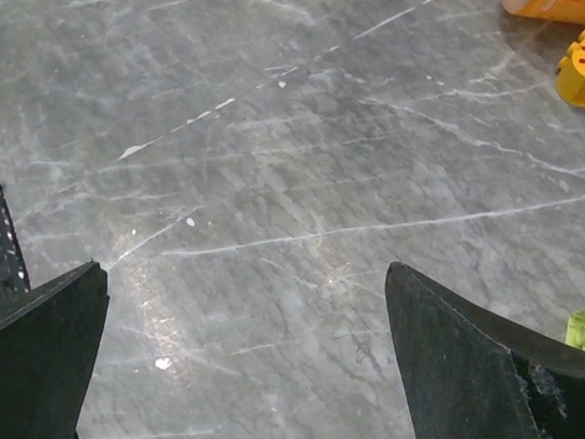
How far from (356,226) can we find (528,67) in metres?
0.20

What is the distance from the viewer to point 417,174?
0.38m

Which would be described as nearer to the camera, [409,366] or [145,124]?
[409,366]

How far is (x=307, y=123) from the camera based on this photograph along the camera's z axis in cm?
39.9

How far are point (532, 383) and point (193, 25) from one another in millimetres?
450

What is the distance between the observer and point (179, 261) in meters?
0.36

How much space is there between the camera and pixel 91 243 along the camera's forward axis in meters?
0.38

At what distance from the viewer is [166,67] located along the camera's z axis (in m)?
0.43

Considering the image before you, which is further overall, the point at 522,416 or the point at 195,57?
the point at 195,57

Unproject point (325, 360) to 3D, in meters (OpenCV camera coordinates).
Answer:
(0.022, 0.095, 0.330)

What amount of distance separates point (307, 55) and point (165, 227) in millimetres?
194

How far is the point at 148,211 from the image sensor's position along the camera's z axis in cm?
38.3

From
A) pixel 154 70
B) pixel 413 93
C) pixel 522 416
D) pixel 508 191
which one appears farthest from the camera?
pixel 154 70

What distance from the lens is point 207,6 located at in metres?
0.46

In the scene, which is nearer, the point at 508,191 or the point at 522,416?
the point at 522,416

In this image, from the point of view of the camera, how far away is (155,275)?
362mm

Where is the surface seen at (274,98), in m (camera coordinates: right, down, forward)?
(-0.016, -0.102, 0.411)

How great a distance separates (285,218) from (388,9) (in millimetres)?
218

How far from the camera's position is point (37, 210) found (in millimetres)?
391

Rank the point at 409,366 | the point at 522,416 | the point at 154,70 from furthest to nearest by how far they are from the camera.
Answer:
the point at 154,70, the point at 409,366, the point at 522,416

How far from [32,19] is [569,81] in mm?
491

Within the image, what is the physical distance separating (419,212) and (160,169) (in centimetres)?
20.7

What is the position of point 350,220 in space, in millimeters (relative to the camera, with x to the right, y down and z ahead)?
(42, 0, 366)
